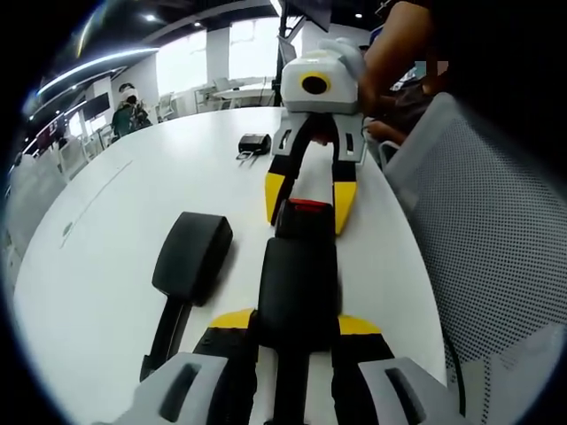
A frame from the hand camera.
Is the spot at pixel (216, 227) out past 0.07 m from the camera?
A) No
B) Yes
B
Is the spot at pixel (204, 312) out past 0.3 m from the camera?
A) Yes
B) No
B
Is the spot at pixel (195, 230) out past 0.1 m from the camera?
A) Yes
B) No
A
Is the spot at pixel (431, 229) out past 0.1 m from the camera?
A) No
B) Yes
B
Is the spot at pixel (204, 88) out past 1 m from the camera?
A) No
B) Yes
B
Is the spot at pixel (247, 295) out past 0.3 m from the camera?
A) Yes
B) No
B
